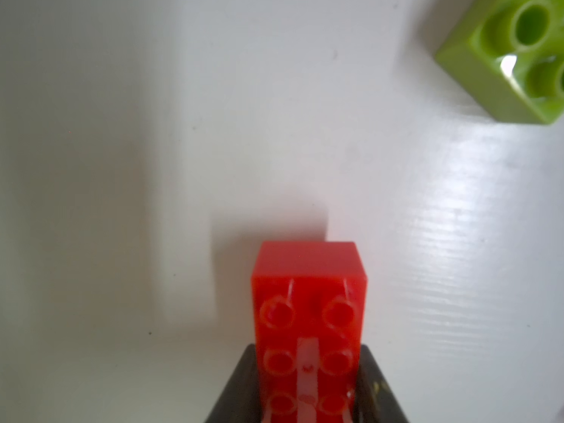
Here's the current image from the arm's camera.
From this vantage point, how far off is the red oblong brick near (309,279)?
about 6.7 cm
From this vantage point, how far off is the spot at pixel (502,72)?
about 6.1 cm
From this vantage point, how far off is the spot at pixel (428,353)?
about 11.0 cm
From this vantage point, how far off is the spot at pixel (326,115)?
about 8.3 cm
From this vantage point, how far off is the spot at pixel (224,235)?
about 10.4 cm
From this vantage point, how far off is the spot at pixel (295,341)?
about 7.2 cm
